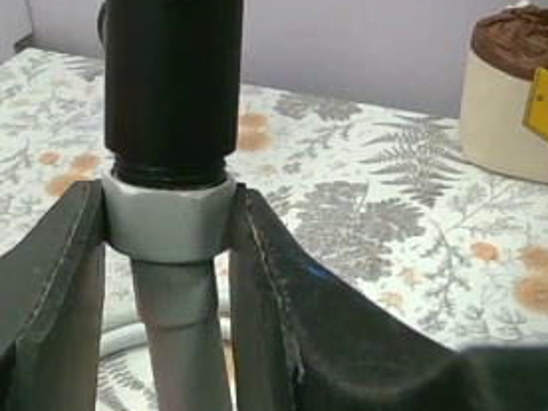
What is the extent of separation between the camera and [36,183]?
0.711 meters

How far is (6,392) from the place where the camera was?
0.211ft

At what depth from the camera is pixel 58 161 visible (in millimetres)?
740

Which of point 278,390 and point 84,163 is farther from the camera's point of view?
point 84,163

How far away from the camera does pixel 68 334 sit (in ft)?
0.319

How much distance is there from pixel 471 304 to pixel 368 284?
7.2cm

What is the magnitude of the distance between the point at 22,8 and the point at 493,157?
2.041 ft

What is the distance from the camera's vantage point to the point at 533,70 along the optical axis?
64.6 cm

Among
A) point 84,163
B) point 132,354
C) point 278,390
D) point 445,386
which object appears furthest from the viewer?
point 84,163

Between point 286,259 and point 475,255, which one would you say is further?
point 475,255

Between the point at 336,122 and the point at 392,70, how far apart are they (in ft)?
0.326

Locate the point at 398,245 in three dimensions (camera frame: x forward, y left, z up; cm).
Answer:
(63.6, -9.5, -2.9)

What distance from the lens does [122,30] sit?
12.7 cm

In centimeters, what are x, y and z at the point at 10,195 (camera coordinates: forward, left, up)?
(69.5, 24.1, 0.8)

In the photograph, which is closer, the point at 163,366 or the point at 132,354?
the point at 163,366

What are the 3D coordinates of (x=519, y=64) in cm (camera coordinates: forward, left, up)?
(65.1, -19.8, 11.6)

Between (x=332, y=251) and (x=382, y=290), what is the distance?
5.6 cm

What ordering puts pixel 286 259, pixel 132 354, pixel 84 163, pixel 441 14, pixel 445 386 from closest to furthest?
pixel 445 386
pixel 286 259
pixel 132 354
pixel 84 163
pixel 441 14

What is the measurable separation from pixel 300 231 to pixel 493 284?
0.150 m

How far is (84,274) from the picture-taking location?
0.112 meters

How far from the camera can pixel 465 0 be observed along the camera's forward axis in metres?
0.776

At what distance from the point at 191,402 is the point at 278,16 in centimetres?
75.1

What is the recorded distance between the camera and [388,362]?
7.3 cm
